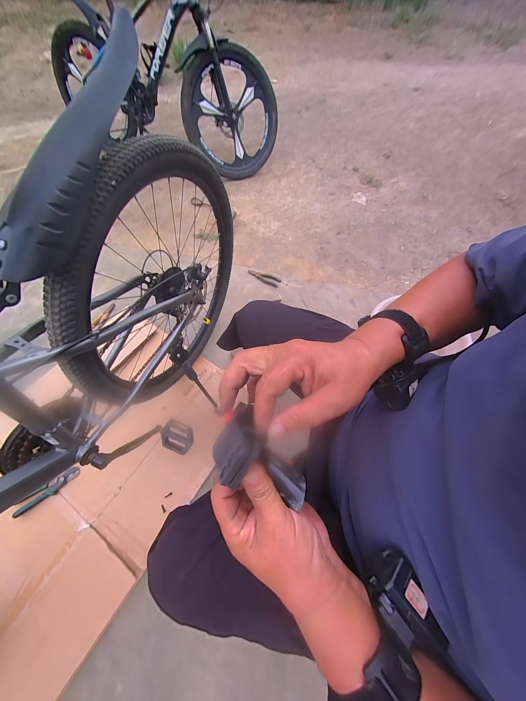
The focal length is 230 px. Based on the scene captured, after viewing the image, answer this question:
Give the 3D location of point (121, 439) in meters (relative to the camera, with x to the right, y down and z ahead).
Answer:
(-0.396, 0.249, 0.644)

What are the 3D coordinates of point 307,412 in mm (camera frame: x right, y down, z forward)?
(37, 51, 192)

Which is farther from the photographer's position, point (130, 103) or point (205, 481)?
point (130, 103)

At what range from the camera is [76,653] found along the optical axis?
1.779ft

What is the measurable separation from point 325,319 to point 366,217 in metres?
1.145

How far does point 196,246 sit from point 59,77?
1279 mm

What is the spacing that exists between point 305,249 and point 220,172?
0.721 metres

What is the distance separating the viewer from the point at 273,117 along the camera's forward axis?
127.0 centimetres

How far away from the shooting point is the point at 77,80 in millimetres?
1283

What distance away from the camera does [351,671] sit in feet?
0.547

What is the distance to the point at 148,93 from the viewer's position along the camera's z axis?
48.62 inches

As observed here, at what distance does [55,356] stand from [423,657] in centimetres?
53.2

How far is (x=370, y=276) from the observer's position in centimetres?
107.5

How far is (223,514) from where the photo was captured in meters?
0.204

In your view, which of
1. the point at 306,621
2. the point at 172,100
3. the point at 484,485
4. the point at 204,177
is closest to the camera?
the point at 484,485

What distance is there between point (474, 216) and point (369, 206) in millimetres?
538

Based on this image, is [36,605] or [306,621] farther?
[36,605]

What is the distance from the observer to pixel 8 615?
566 millimetres

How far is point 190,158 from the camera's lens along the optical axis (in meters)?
0.469

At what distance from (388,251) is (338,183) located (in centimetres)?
55.3

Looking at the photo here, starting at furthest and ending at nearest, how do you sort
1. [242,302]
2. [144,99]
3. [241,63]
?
[144,99] > [241,63] > [242,302]

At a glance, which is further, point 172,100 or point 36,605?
point 172,100

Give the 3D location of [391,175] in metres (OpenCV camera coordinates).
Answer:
(0.781, -1.066, 1.405)
